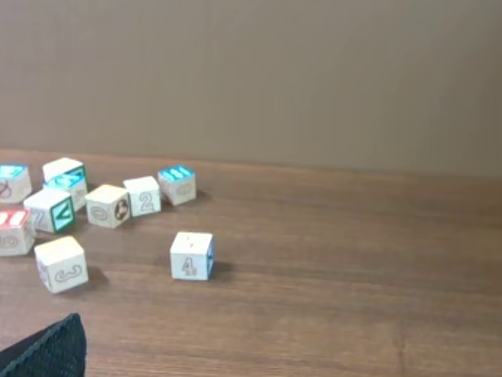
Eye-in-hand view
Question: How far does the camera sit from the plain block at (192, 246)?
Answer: 40cm or so.

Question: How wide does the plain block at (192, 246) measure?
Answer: It measures about 4cm.

